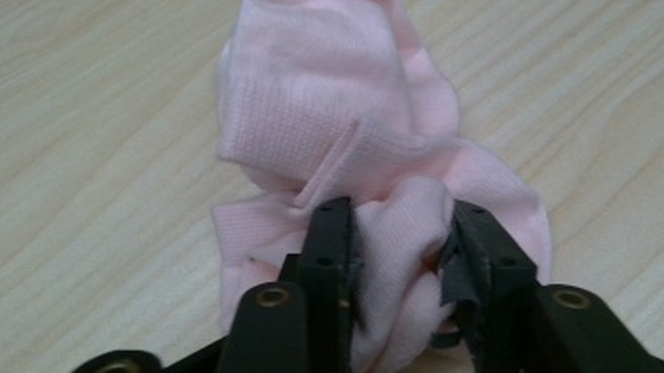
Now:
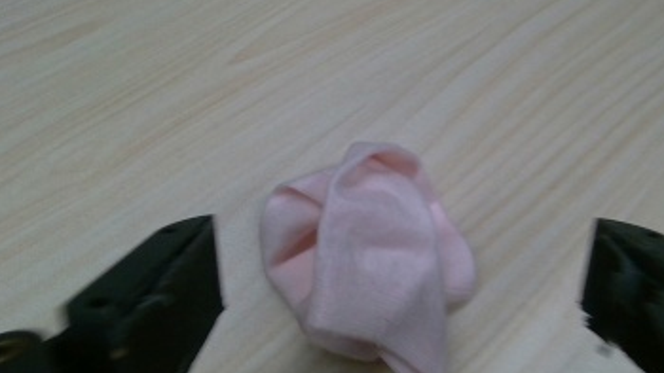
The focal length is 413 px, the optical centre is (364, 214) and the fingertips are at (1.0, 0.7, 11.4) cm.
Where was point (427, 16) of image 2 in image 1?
out of view
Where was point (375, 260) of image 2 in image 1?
[311, 89]
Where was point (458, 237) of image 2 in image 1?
[441, 81]
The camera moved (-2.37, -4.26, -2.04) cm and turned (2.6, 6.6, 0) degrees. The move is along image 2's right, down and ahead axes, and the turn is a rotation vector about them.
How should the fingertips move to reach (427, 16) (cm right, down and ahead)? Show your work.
Same point in image 1: out of view, so can't triangulate
Depth ≈ 20.0 cm
Right of the camera = (x - centre x) · depth / focal length = (427 - 364) · 20.0 / 413 = 3.1 cm
Down from the camera = (y - centre y) · depth / focal length = (16 - 214) · 20.0 / 413 = -9.6 cm
Offset = (right, down, depth) - fingertips = (3.1, -9.6, 20.0) - (1.0, 0.7, 11.4) = (2.1, -10.3, 8.6) cm
Between the fingers? no
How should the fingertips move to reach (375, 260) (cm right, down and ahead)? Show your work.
Same point in image 1: (311, 89)
Lens distortion: small
Corrected for the turn = (311, 89) rotated by (-2.6, -6.6, 0) degrees = (263, 107)
Disparity in y = 107 - 260 = -153 px
Pixels from centre = 107 - 214 = -107 px
Depth = (focal length · move down - pixels from centre · move ahead) / disparity = (413 · (-4.26) - (-107) · (-2.04)) / (-153) = (-1759.38 - 218.28) / (-153) = -1977.66 / (-153) = 12.9 cm
Right of the camera = (x - centre x) · depth / focal length = (375 - 364) · 12.9 / 413 = 0.3 cm
Down from the camera = (y - centre y) · depth / focal length = (260 - 214) · 12.9 / 413 = 1.4 cm
Offset = (right, down, depth) - fingertips = (0.3, 1.4, 12.9) - (1.0, 0.7, 11.4) = (-0.7, 0.7, 1.5) cm
Between the fingers? maybe
